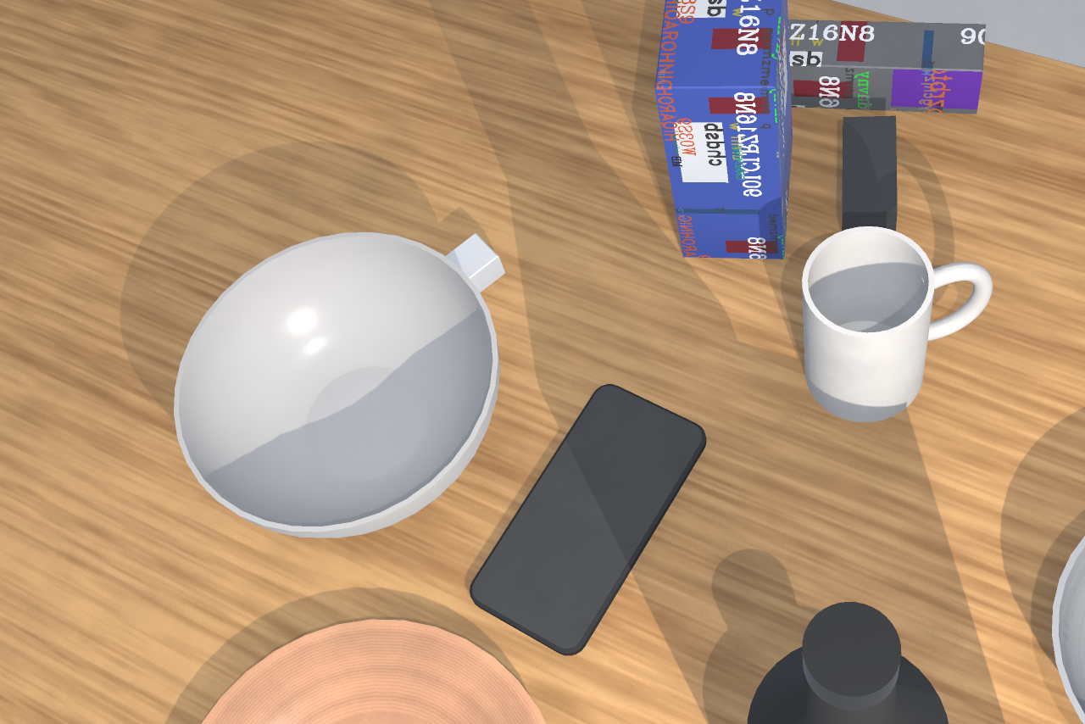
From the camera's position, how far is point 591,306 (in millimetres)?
862

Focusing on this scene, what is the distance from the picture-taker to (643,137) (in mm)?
914

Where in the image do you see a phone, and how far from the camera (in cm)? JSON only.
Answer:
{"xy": [587, 519], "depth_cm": 78.8}

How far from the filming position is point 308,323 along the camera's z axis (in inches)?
34.09

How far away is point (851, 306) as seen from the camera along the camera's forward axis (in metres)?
0.81

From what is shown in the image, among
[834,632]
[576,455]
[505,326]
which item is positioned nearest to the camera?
[834,632]

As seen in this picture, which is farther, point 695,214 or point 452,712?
point 695,214

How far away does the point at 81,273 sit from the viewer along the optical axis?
94.4 cm

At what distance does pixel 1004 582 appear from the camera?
739 millimetres

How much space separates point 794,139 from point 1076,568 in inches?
13.08

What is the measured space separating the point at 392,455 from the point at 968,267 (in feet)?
1.12

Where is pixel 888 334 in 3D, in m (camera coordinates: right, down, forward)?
(0.173, -0.014, 0.707)

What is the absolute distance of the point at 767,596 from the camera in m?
0.76

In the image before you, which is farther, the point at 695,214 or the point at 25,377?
the point at 25,377

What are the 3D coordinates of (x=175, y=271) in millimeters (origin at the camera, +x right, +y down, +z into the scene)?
(-242, -59, 931)

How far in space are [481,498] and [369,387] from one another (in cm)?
10.4

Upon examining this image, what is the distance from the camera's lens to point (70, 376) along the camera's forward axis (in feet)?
2.97

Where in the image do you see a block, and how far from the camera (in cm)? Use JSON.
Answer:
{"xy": [869, 172], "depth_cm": 83.8}

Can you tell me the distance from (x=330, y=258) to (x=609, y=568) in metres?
0.25
